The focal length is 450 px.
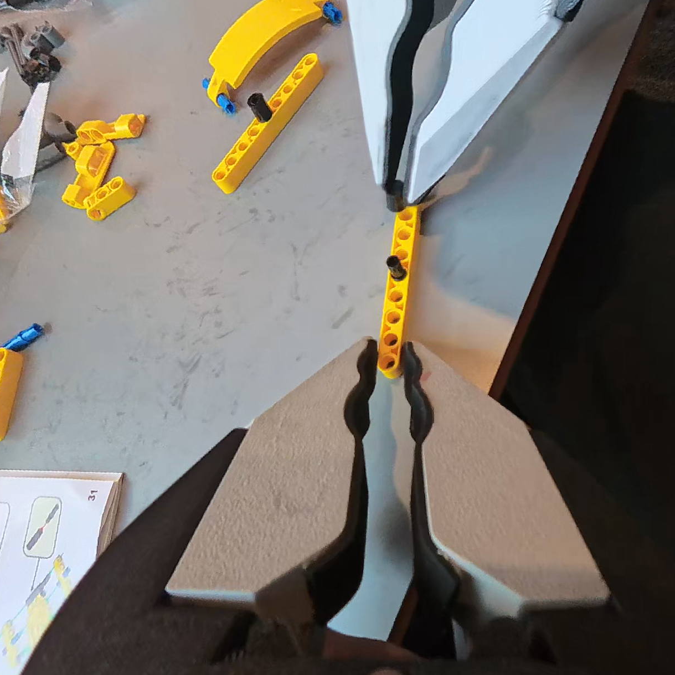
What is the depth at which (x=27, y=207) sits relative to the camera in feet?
0.840

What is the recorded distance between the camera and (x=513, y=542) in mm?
65

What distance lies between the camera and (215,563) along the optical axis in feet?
0.222

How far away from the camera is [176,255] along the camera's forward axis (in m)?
0.209

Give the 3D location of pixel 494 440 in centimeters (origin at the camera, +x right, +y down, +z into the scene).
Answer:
(3.3, 2.2, 8.7)

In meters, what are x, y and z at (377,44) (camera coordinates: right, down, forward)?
(0.013, -0.082, 0.138)

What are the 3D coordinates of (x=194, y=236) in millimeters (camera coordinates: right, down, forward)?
(-61, -42, 210)

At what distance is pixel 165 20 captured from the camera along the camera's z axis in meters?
0.276

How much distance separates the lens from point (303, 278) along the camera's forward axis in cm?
18.1

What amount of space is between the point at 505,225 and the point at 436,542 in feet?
0.413

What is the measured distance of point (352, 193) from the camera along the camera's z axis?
188mm

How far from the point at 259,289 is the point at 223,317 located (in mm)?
18

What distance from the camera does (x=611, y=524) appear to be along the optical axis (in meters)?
0.066

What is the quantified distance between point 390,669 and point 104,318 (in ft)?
0.652

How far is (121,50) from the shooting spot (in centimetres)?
28.0
